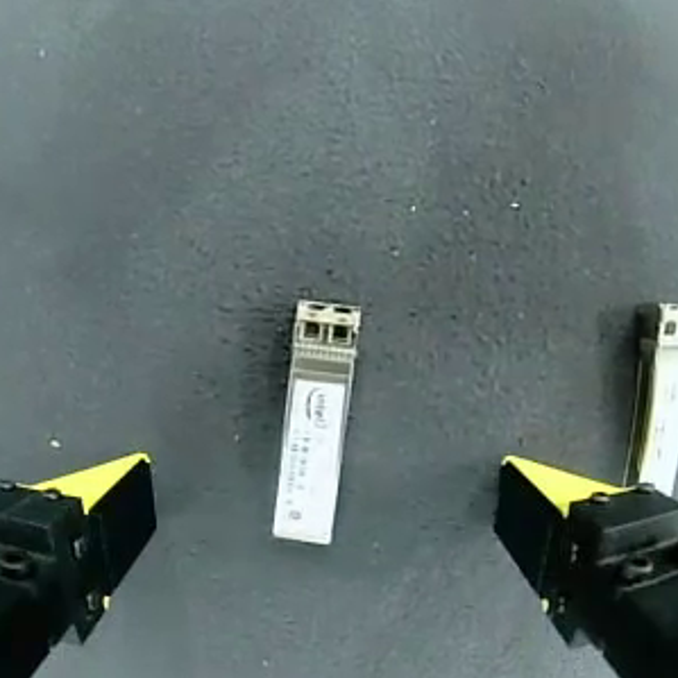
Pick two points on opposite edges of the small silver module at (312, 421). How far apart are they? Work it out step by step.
Physical span ≈ 1.3 cm
Opposite edges: (286, 418), (342, 425)
Span in the image = √((342 - 286)² + (425 - 418)²) = 56 px
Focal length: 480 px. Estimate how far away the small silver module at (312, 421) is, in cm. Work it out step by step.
Depth = focal length × physical span / span in the image = 480 × 1.3 / 56 = 11.1 cm
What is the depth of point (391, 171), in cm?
11.5
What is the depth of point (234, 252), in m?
0.115
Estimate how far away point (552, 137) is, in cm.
11.4
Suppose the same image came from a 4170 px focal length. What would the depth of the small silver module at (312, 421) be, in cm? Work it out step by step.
Depth = focal length × physical span / span in the image = 4170 × 1.3 / 56 = 96.8 cm
